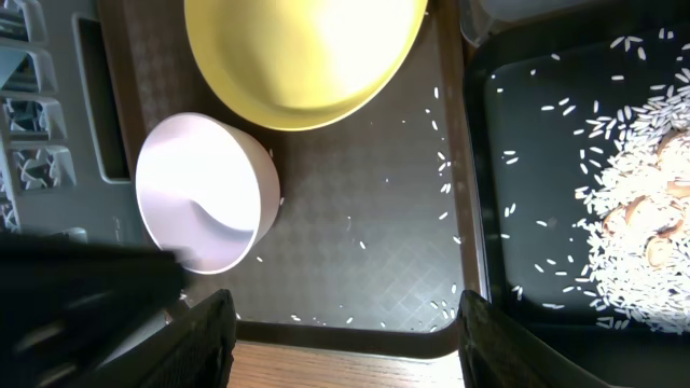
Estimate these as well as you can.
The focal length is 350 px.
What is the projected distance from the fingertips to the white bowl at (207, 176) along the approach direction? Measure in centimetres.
20.2 centimetres.
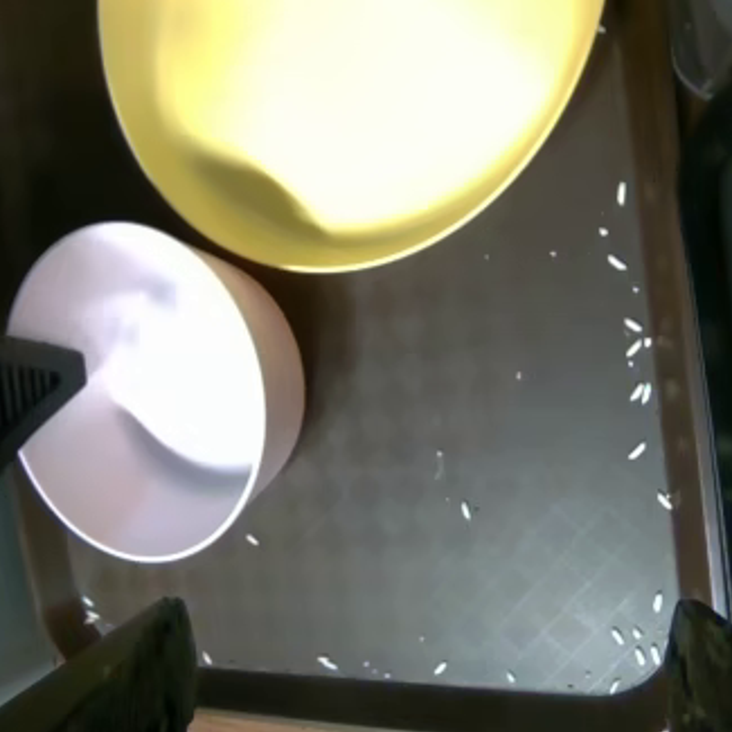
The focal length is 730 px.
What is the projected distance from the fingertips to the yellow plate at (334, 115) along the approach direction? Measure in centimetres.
20.2 centimetres.
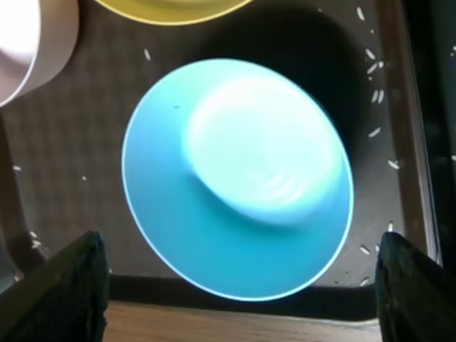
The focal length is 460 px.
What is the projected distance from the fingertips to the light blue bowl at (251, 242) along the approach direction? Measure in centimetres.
12.9 centimetres.
